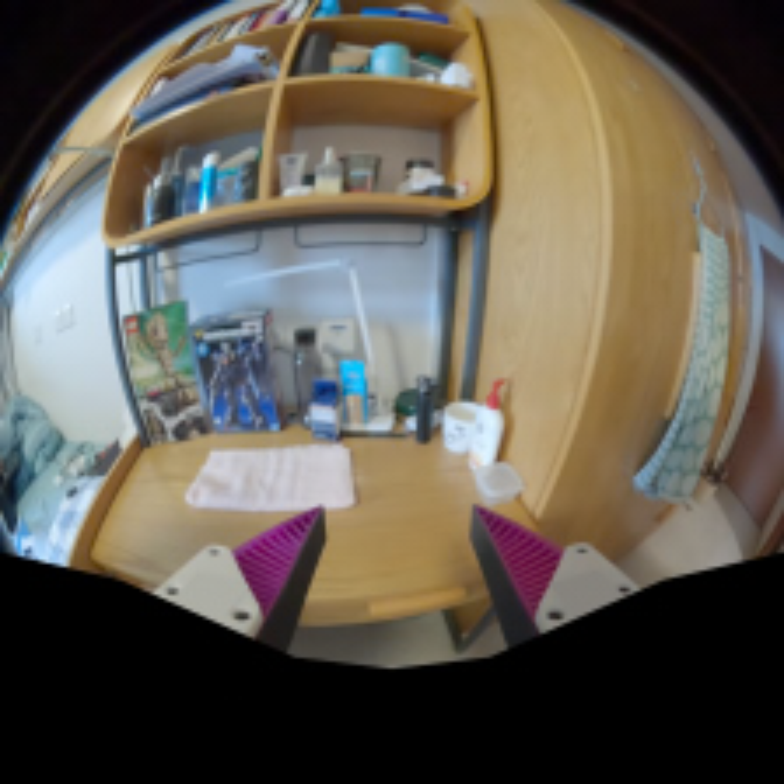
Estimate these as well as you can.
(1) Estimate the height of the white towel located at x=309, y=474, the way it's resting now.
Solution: 2.0 cm
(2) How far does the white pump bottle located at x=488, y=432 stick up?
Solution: 16.9 cm
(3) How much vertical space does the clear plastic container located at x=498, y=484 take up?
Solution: 4.3 cm
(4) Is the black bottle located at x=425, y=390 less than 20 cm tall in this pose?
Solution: yes
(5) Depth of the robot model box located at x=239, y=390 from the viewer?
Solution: 68.6 cm
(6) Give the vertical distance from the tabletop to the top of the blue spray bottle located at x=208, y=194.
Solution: 68.1 cm
